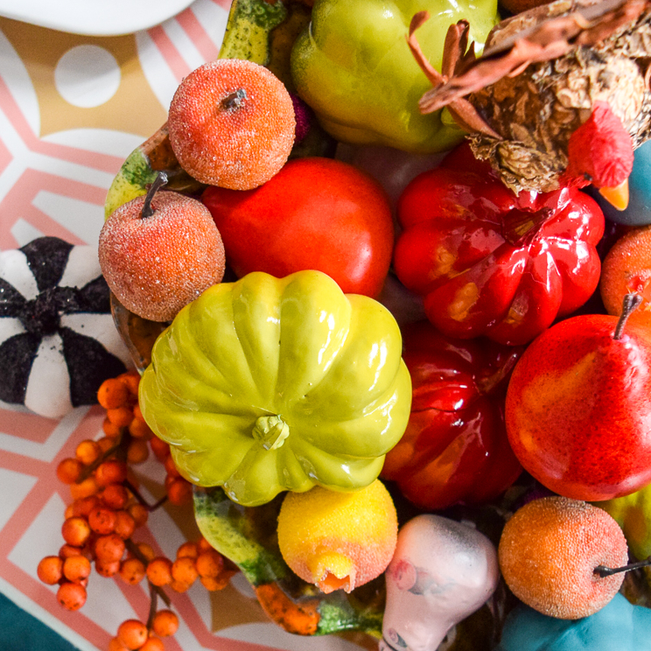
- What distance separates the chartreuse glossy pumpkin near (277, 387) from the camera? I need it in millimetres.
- Roughly 485 millimetres.
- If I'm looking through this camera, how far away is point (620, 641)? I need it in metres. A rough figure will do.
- The camera is 0.51 metres from point (620, 641).
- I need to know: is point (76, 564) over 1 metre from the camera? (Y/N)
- N
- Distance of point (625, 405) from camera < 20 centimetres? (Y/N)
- N
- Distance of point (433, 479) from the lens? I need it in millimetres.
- Approximately 525 millimetres.
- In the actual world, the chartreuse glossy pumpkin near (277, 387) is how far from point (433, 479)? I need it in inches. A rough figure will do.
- About 3 inches apart.
